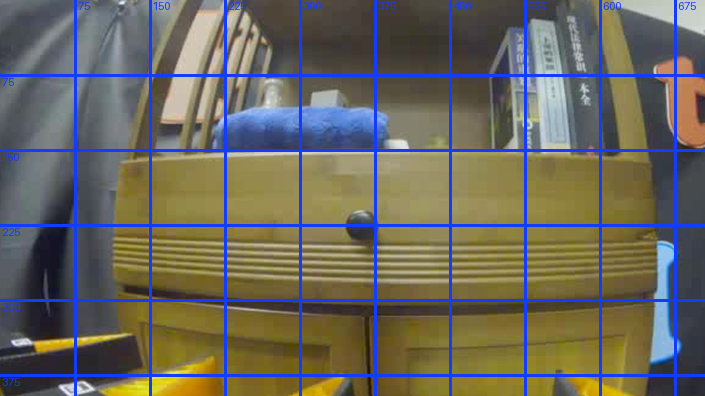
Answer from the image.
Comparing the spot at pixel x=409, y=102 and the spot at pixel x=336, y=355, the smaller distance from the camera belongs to the spot at pixel x=336, y=355.
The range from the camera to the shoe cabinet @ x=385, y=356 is 320 mm.
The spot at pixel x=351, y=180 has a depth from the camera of 361 mm.
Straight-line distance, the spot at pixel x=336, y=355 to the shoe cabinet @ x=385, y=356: 44 mm.
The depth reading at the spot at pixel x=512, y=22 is 733 mm.
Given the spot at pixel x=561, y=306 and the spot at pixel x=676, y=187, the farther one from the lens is the spot at pixel x=676, y=187.
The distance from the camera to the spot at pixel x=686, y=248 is 762 mm.
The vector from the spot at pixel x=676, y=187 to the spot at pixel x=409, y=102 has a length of 786 mm.
